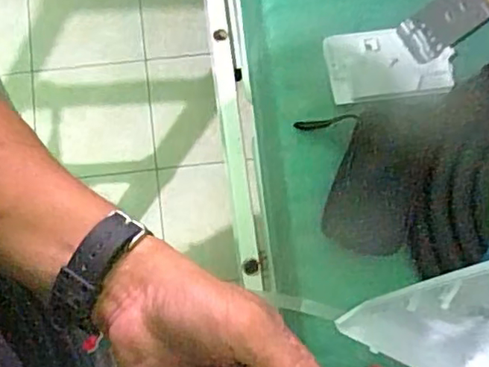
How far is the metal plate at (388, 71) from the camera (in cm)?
79.6
